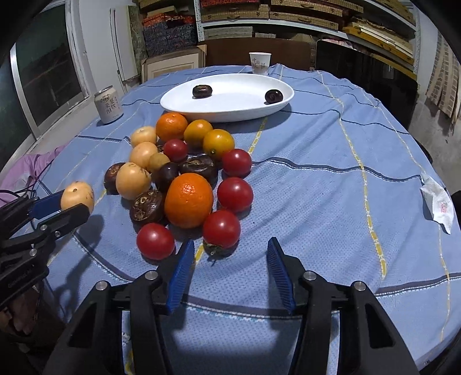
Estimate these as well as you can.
| the orange at 189,196 span across (inches) | 1.5 |
| the paper cup at 260,60 to the red tomato at 154,240 straight line (inches) | 23.1 |
| the red tomato at 154,240 depth (inches) | 4.7 |
